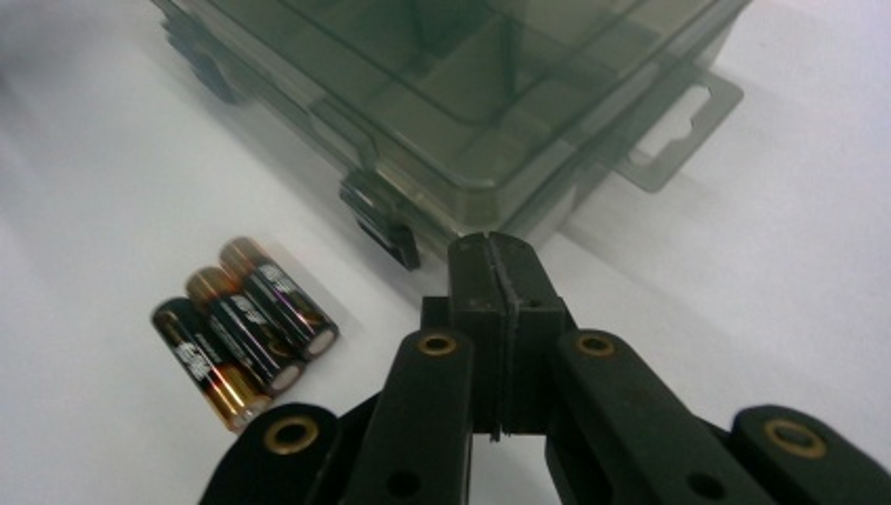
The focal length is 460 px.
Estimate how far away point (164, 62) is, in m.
0.224
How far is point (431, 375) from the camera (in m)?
0.065
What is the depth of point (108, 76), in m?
0.226
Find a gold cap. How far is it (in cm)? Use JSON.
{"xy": [242, 253], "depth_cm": 15.3}
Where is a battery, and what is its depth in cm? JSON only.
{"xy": [236, 398], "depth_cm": 13.2}
